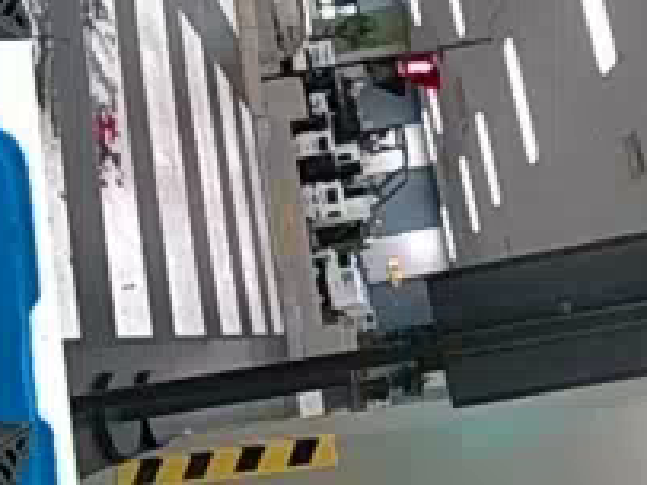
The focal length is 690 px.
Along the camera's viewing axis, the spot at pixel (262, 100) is 7.22 metres out.
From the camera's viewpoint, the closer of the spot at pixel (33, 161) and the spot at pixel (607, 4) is the spot at pixel (33, 161).
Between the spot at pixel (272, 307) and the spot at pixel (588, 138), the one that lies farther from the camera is the spot at pixel (272, 307).
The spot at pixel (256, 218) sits 6.23 metres from the camera.
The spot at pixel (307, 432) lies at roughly 2.56 metres from the camera.
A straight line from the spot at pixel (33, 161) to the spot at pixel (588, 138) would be 5.10 metres long.
